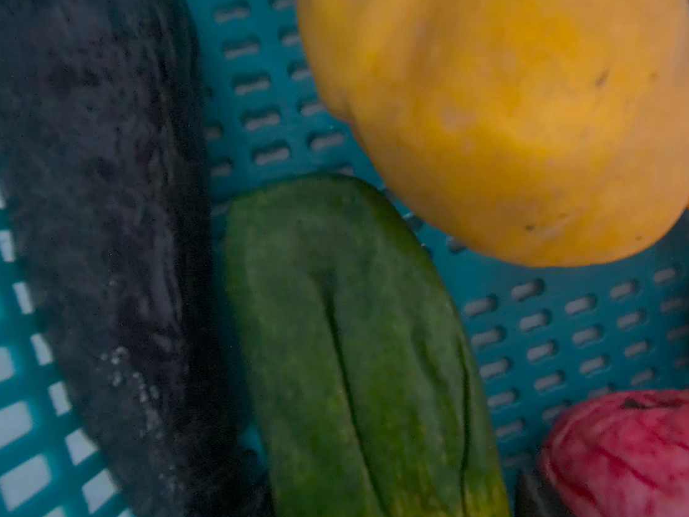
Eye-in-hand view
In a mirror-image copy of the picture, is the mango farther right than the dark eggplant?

no

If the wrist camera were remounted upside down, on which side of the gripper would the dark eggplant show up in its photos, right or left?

right

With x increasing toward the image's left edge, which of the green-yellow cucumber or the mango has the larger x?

the green-yellow cucumber

